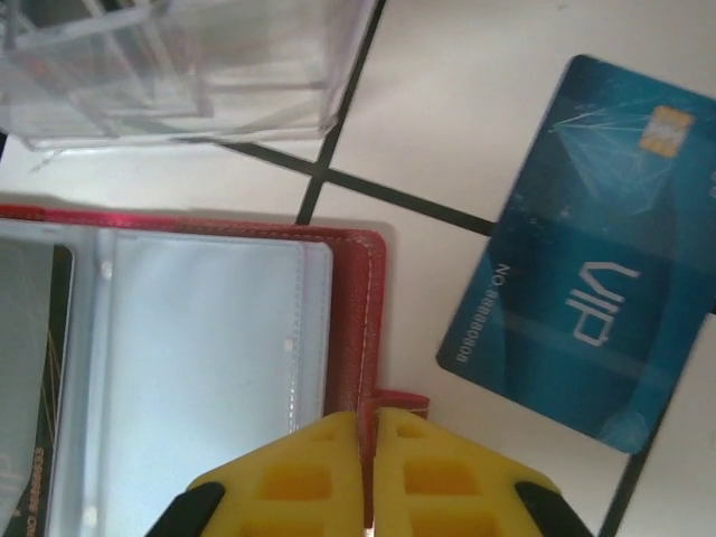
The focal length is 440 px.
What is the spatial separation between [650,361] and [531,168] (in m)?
0.06

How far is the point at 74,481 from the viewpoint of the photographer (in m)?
0.12

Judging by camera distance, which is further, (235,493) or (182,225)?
(182,225)

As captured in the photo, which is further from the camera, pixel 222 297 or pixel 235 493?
pixel 222 297

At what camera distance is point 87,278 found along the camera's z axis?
0.405 feet

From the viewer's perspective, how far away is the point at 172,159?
4.93 inches

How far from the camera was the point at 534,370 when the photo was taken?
0.11 metres

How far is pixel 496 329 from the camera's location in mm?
112

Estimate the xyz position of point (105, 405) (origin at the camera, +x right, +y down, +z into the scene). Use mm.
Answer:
(-72, 38, 124)

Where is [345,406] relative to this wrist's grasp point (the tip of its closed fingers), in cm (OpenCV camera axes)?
(-0.5, 0.1, 2.4)

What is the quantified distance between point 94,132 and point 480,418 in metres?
0.14

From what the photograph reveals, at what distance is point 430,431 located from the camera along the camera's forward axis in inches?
3.13

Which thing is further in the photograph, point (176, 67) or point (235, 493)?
point (176, 67)

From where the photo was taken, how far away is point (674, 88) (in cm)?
10.4

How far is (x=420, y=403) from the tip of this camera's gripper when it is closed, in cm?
2.5

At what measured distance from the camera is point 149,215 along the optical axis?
0.13 m

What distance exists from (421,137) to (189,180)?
0.07 metres

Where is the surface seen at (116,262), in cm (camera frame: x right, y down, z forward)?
(-6.8, -0.3, 12.4)

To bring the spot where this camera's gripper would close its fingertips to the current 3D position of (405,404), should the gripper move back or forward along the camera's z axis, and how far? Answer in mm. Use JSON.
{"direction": "forward", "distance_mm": 21}

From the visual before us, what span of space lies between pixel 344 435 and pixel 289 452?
1.1cm

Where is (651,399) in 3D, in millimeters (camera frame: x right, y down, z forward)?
(72, 31, 107)

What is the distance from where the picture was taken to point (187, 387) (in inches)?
4.75

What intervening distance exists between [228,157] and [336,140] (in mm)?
31

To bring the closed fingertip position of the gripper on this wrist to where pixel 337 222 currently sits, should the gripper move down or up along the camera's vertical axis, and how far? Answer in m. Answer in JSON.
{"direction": "up", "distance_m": 0.048}

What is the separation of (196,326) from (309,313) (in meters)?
0.03
